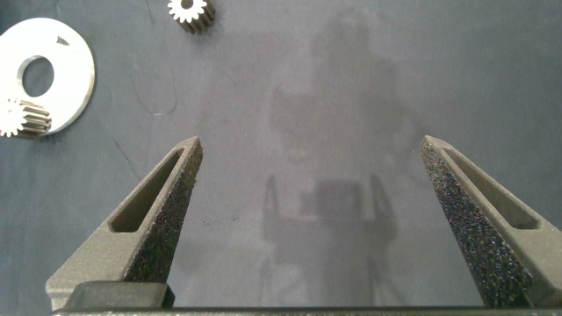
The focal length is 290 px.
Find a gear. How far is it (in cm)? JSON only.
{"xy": [191, 21], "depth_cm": 29.1}
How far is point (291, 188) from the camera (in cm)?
28.7
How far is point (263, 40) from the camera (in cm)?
30.2
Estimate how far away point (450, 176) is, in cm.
10.1
